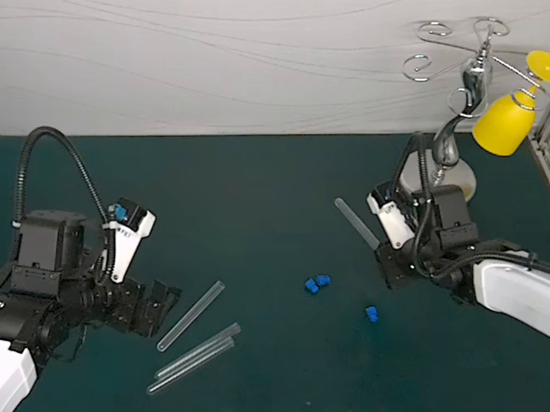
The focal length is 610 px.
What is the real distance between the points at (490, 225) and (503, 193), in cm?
8.0
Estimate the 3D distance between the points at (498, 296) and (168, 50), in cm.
70.6
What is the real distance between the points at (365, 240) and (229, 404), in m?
0.335
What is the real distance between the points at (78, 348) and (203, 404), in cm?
28.1
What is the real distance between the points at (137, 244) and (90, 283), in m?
0.073
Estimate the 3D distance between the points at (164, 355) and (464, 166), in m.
0.667
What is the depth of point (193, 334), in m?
0.950
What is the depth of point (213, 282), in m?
1.000
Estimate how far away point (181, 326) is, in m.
0.955
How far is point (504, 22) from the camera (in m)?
1.021
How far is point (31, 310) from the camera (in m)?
0.553
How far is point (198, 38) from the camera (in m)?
1.102
